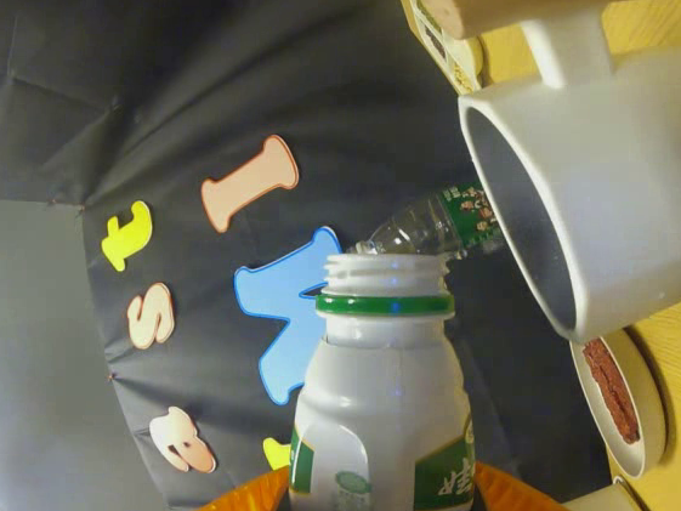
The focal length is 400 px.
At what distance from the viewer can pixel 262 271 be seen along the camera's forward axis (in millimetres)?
883

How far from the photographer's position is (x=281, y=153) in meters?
0.883

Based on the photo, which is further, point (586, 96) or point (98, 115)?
point (98, 115)

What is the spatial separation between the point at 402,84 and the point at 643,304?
83.8 cm

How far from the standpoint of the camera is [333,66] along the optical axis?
82.4cm

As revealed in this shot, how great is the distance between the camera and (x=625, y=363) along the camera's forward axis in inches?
10.33

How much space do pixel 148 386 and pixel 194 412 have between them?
0.197 metres

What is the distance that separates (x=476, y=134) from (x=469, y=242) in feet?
0.709

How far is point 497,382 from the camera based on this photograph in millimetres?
646

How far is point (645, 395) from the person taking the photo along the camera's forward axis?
9.49 inches

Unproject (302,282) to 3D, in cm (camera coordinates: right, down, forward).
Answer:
(-8.1, 6.3, 84.3)

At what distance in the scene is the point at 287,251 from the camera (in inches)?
33.97

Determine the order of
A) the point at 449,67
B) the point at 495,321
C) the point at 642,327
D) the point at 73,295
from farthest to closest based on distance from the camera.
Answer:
the point at 73,295 → the point at 495,321 → the point at 449,67 → the point at 642,327

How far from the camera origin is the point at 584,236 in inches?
2.87

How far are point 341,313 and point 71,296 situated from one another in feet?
4.813

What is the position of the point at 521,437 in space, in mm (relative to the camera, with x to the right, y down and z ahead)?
(331, 382, 608)

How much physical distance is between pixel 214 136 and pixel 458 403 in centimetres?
100.2

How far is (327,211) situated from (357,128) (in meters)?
0.218

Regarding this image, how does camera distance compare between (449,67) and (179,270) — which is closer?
(449,67)

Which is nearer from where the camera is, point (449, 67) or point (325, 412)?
point (325, 412)

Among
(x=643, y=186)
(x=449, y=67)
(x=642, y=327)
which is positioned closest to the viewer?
(x=643, y=186)

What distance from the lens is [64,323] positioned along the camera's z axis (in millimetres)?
1206

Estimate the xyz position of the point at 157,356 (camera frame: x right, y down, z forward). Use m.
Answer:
(-0.525, 0.305, 1.008)
